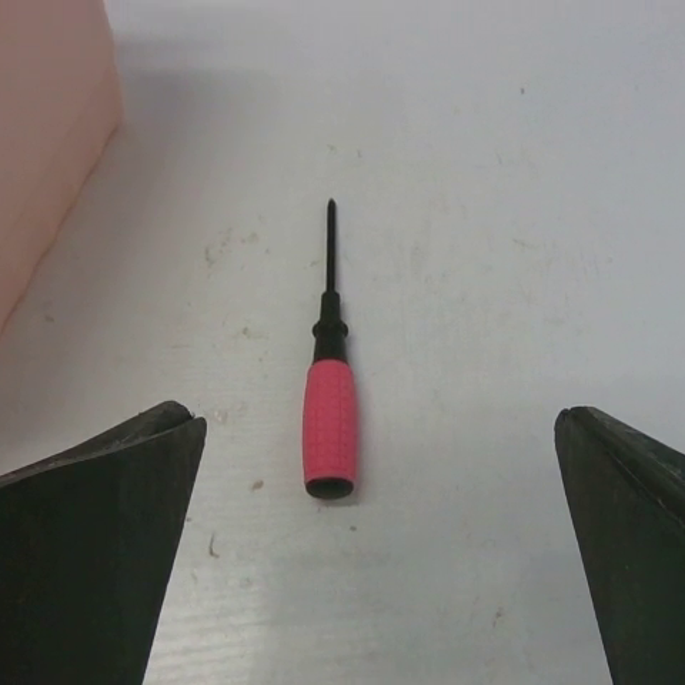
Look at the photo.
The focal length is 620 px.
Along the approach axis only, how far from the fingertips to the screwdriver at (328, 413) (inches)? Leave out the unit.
2.1
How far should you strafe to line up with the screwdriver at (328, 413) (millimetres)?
21 to the left
